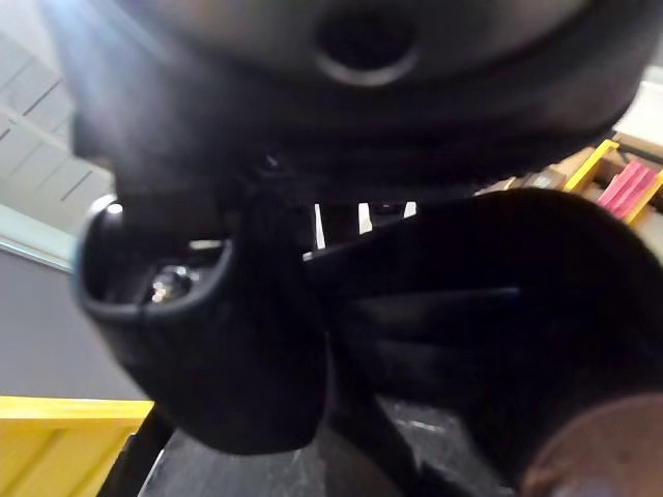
Which is nearer to the camera, would you say: the surface at 460,413 or the surface at 143,109? -> surface at 143,109
What's the depth of the surface at 644,382 in this frame? (in centimeters) Leave out the unit. -> 7.2
Could you figure out which of the surface at 311,115 and the surface at 627,384 is farther away? -> surface at 627,384
Given 2 cm, is the surface at 329,56 nearer the camera than that? Reply YES or NO. -> NO
Could you estimate how far the surface at 506,140 is from the camera? (in centimeters) Leave out the unit. -> 5.6
Length of the straight line joining the surface at 311,115 and the surface at 644,382? (in centimeters) Leave out the unit. -> 9.5
Estimate the distance that separates the surface at 460,413 and the surface at 329,56. (in centimeters) Leave out the unit. -> 8.7
